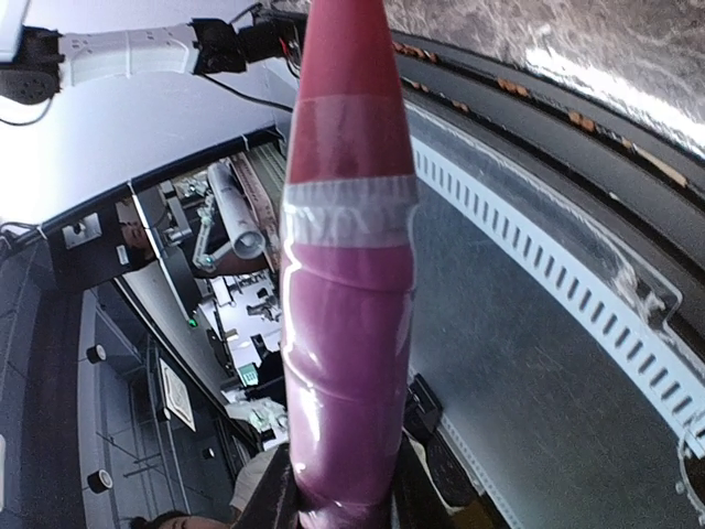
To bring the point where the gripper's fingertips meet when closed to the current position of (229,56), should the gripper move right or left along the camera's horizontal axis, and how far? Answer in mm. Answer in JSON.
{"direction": "left", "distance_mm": 159}

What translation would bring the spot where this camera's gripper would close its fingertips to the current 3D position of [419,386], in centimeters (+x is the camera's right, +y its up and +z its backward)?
(11.8, -13.5, -46.3)

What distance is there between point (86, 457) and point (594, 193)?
3.69 metres

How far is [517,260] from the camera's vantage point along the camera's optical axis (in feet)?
0.80

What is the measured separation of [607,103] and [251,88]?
738 millimetres

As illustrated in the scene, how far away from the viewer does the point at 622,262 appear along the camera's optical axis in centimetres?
15.7

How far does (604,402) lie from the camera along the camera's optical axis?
0.20 meters

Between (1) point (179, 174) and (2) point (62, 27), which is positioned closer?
(2) point (62, 27)

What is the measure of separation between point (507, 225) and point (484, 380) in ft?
0.62

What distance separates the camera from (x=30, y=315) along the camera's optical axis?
2733mm

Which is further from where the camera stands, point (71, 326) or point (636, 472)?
point (71, 326)

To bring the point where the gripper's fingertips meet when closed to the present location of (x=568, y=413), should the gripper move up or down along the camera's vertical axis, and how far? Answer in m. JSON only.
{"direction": "down", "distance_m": 0.062}

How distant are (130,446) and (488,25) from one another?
4.37m

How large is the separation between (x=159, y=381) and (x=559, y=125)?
17.170 ft

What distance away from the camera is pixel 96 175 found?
0.69 m

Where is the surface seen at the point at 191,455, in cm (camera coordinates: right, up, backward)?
(-196.4, -246.9, -420.8)

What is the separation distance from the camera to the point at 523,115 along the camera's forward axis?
190mm

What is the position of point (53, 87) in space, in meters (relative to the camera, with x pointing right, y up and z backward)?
(-0.318, 0.195, -0.299)

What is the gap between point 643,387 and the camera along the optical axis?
0.16 meters

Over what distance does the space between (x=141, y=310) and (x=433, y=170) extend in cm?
509.6

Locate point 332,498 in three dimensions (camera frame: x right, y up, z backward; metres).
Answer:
(-0.002, -0.045, -0.064)

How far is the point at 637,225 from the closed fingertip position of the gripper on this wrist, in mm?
167

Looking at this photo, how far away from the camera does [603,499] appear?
0.699 ft

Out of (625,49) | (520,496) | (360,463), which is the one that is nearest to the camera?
(360,463)

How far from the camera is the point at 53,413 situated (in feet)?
7.95

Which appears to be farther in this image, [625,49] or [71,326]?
[71,326]

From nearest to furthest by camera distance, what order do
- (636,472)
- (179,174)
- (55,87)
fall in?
1. (636,472)
2. (55,87)
3. (179,174)
